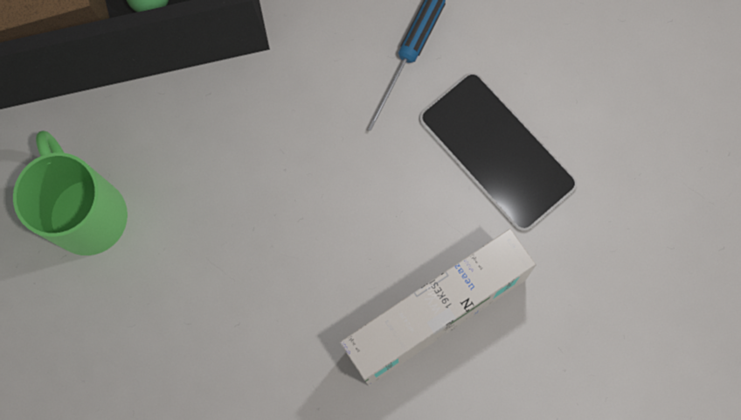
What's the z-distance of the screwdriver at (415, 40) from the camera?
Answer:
103.2 cm
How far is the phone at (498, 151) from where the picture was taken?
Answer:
101.7 cm
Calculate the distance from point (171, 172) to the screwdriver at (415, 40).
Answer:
26.7 cm
